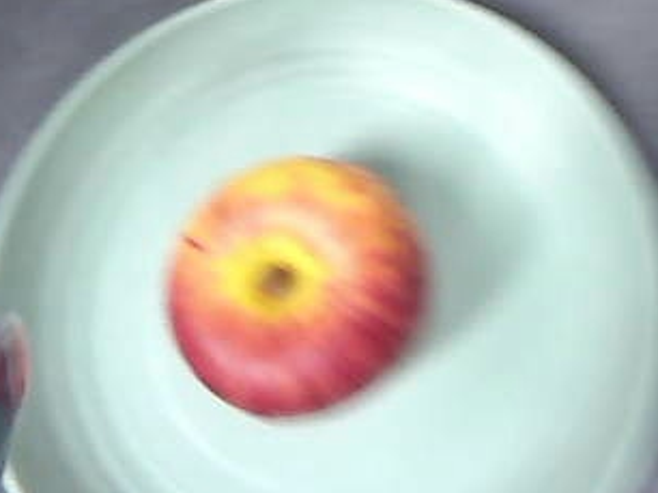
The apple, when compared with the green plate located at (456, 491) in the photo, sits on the left.
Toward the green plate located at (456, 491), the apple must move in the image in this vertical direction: down.
